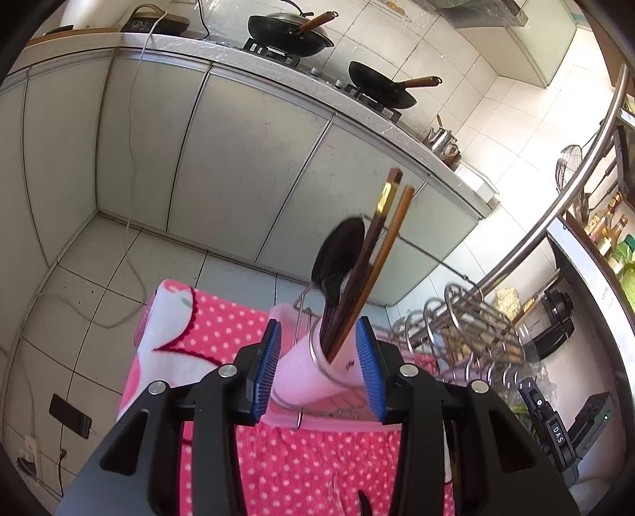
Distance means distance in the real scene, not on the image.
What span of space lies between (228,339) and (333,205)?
0.634 meters

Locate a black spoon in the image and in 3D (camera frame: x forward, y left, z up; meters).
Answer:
(337,254), at (0.138, -0.011, 0.004)

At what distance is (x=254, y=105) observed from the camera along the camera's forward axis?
568 millimetres

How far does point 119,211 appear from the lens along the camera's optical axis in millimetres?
735

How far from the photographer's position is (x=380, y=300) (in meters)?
1.249

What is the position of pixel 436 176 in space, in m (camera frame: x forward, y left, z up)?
(0.755, -0.420, 0.301)

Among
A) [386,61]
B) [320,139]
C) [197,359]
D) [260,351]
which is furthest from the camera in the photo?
[386,61]

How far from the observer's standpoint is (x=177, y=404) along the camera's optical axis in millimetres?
61

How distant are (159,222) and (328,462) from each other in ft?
3.098

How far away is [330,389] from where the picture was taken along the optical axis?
173mm

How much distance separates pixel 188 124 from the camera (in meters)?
0.571

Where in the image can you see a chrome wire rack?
(468, 330)

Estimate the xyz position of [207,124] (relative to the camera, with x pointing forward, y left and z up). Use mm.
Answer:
(584, 324, 405)

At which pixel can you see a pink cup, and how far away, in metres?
(306, 373), 0.174 metres

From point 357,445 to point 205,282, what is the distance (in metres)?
0.801

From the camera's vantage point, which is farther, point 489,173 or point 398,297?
point 398,297

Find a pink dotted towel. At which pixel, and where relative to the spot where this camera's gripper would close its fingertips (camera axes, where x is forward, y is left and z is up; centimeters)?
(318,468), offset (9.2, 0.0, -22.2)

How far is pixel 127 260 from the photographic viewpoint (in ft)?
2.397

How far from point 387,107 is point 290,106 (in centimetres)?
46.0

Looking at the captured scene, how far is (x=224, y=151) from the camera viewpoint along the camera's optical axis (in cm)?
65.4

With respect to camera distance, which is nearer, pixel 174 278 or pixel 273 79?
pixel 273 79
